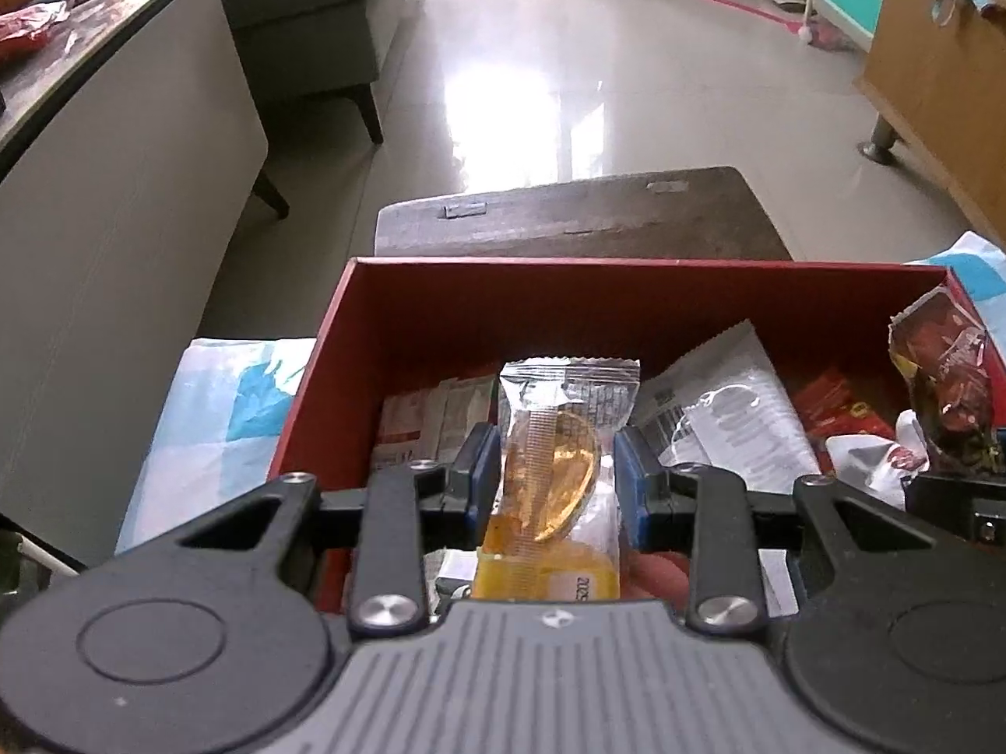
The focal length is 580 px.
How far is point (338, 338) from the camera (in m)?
0.224
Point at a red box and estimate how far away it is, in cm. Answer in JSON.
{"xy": [630, 293], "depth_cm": 24.6}
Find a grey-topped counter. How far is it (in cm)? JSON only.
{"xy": [85, 138], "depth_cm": 32.9}
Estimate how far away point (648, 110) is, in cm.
96.8
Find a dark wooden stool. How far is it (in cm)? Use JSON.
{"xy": [583, 223], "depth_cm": 39.0}
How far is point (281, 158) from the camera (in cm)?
88.6
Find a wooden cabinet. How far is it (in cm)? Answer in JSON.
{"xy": [1004, 130], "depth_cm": 49.9}
